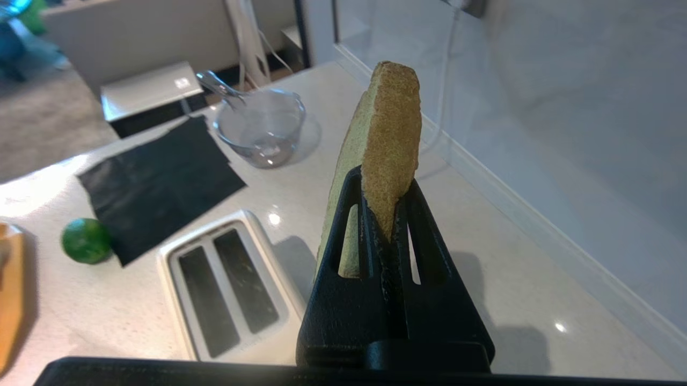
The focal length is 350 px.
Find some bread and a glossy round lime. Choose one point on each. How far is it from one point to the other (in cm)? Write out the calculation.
Bread: at (394, 129), depth ≈ 10.9 cm
Glossy round lime: at (84, 234), depth ≈ 56.2 cm
Difference in the image plane ≈ 45.2 cm
Depth difference = 56.2 - 10.9 = 45.3 cm
Distance = √(difference in the image plane² + depth difference²) = √(45.2² + 45.3²) = 64.0 cm
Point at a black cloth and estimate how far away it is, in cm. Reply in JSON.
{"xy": [153, 186], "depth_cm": 69.3}
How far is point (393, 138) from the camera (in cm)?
10.8
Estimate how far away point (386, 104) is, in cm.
11.3
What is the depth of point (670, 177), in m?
0.365
